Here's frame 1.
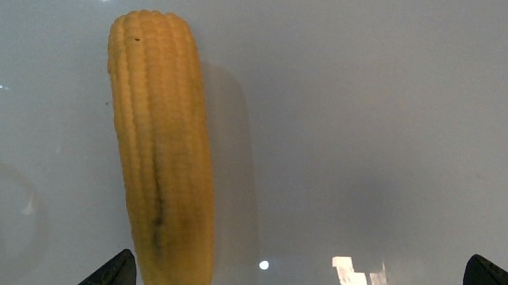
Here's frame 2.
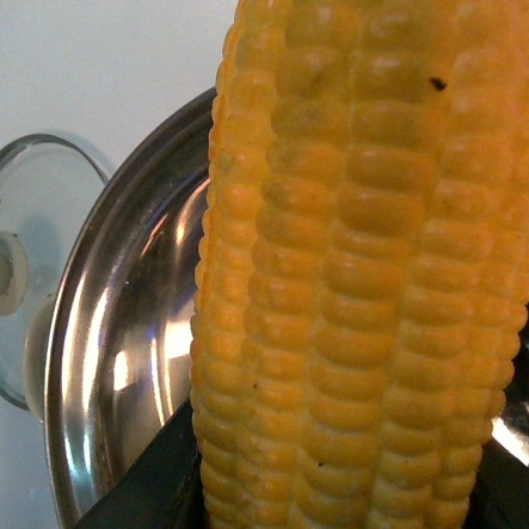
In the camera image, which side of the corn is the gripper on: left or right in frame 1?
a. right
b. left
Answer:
a. right
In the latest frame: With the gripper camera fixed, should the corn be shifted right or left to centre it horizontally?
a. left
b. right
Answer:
a. left
